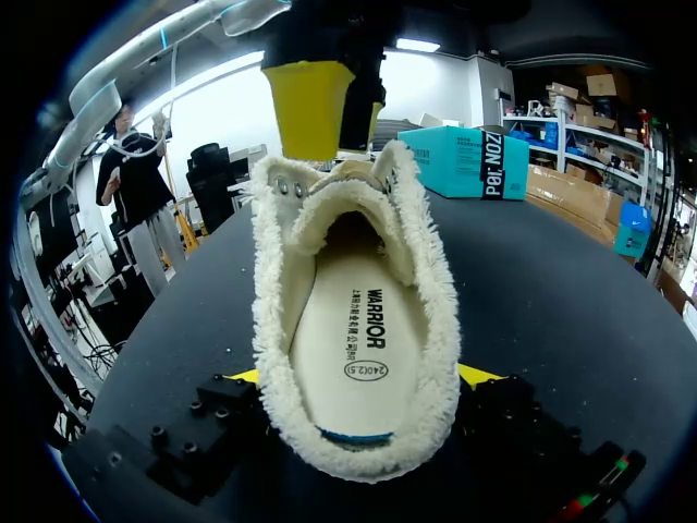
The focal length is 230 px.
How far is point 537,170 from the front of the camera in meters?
0.627

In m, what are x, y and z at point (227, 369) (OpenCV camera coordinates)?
(-0.086, 0.058, 0.118)

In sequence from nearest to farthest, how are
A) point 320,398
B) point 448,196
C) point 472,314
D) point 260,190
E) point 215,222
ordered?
point 320,398, point 260,190, point 472,314, point 448,196, point 215,222

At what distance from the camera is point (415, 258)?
9.2 centimetres

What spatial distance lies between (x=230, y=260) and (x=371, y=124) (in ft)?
0.732

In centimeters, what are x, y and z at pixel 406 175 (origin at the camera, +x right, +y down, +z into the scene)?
(2.0, -4.7, 9.6)

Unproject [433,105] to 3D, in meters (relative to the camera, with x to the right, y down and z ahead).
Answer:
(1.045, -2.544, 2.544)

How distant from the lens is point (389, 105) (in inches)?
98.45

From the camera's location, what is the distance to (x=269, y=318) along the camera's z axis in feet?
0.253

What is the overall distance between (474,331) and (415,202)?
0.302ft

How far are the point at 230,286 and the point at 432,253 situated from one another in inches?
7.70

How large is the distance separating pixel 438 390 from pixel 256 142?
11.431 feet

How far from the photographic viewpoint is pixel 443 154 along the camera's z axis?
368 mm

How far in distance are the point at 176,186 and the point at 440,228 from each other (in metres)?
3.803

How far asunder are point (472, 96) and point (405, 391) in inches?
161.12

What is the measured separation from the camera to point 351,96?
110 mm

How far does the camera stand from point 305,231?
100 millimetres

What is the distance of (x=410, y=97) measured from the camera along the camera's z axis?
2460 mm

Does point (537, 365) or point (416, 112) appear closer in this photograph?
point (537, 365)

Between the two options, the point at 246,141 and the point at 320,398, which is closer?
the point at 320,398

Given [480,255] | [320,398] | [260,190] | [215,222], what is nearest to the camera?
[320,398]

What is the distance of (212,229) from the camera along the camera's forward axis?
61.81 inches

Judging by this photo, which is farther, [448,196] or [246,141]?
[246,141]
